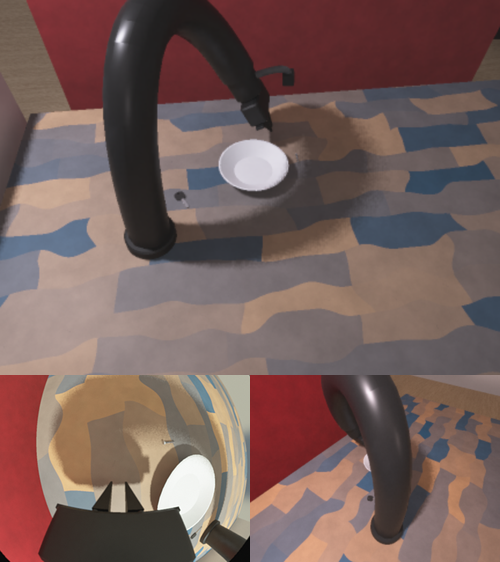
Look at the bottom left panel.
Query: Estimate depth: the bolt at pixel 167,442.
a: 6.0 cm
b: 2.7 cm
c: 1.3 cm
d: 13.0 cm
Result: d
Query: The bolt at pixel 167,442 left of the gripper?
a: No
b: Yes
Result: a
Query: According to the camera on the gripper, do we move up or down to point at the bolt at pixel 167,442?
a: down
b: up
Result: b
